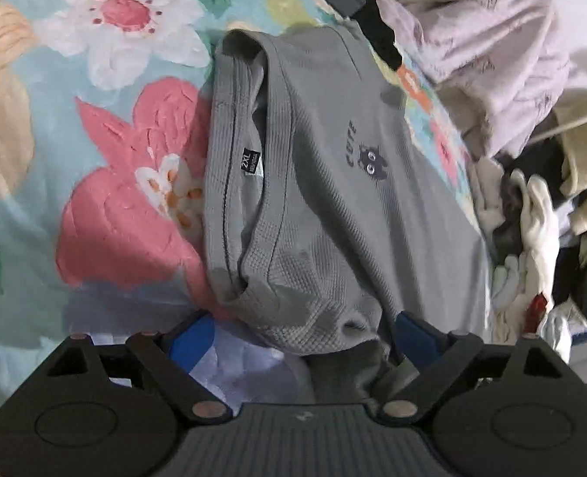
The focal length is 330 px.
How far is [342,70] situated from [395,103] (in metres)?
0.15

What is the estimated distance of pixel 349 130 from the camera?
0.32 meters

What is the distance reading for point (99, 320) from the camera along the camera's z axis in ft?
0.41

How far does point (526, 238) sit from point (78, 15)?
36.05 inches

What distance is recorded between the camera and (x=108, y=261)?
12.7cm

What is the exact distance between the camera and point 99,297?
12.6 centimetres

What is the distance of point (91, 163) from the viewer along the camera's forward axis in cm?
12.4

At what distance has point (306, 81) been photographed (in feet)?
0.88

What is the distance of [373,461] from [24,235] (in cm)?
15.2

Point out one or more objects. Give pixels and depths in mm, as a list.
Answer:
- pink throw (486, 43): 754 mm
- small glossy woven label (251, 164): 208 mm
- bedspread (94, 179): 124 mm
- grey shirt (320, 187): 245 mm

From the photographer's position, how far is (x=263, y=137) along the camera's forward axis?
222 mm

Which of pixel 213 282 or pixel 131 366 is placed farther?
pixel 213 282

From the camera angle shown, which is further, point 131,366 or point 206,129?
point 206,129

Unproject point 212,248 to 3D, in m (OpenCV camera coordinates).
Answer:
(-0.043, 0.005, 0.168)

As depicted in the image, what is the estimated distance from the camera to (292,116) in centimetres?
24.0

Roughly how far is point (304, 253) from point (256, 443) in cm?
17.6

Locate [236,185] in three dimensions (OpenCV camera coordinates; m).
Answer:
(-0.035, -0.032, 0.195)
